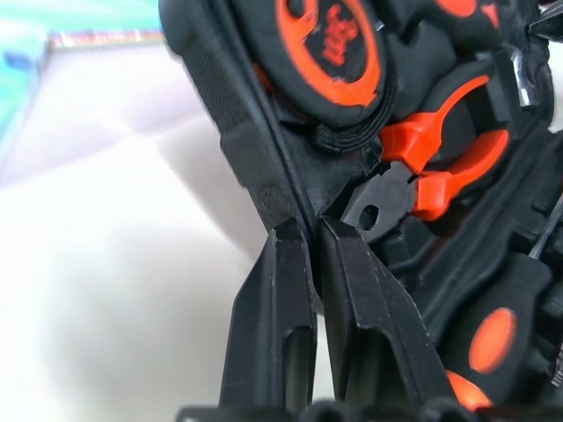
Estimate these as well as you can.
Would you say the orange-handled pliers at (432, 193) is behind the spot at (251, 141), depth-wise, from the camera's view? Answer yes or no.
Yes.
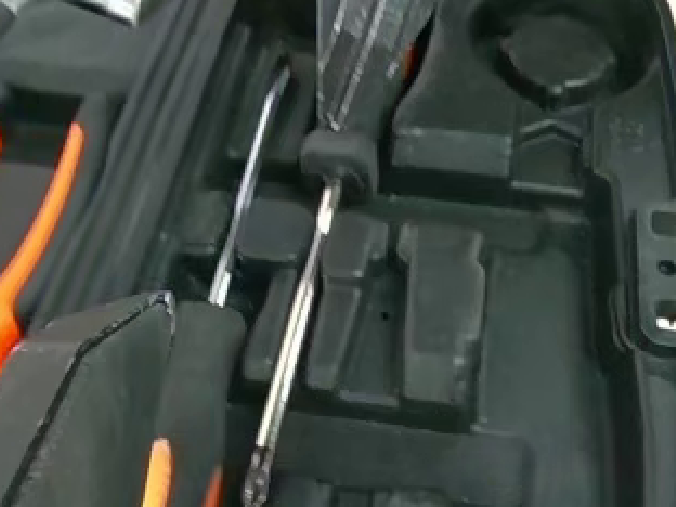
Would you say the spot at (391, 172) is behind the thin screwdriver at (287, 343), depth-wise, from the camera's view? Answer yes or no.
Yes.
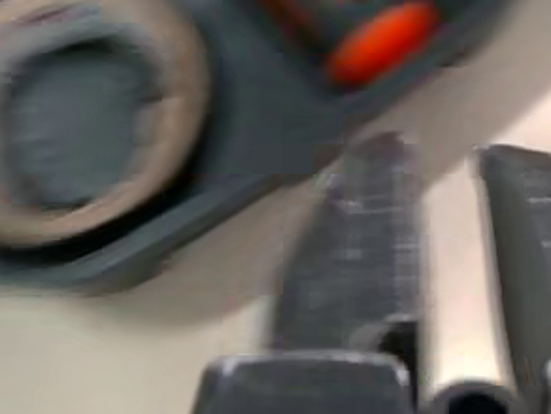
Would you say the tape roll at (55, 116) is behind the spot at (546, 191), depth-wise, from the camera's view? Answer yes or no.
Yes.
